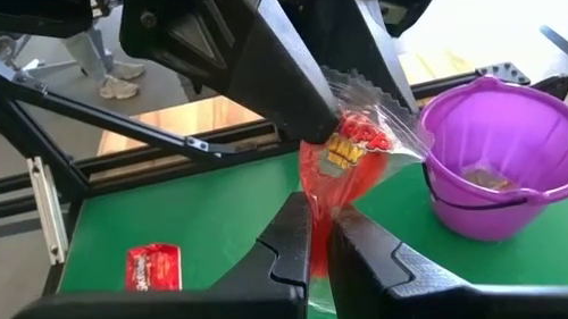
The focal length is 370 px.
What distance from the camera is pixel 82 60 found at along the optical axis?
7.715 feet

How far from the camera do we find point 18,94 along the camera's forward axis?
18.20 inches

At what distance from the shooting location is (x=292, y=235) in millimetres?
78

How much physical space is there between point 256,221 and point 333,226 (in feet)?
1.418

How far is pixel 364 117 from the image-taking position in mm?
94

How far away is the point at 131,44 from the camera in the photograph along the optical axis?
118 mm

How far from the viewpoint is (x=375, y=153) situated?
9.2 cm

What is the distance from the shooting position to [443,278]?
0.061 m

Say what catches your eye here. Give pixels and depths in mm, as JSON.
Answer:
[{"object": "purple cup", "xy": [509, 145], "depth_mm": 450}, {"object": "red candy", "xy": [326, 196], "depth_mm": 96}]

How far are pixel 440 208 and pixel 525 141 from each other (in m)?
0.131

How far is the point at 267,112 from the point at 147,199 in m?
0.526

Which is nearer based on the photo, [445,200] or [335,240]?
[335,240]

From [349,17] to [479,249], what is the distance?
1.319ft

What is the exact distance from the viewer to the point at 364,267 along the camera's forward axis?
0.224ft

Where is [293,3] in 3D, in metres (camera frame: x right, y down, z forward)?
(0.004, -0.064, 0.150)

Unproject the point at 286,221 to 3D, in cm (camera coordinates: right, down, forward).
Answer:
(0.1, 1.4, 8.6)

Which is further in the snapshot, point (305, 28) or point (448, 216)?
point (448, 216)
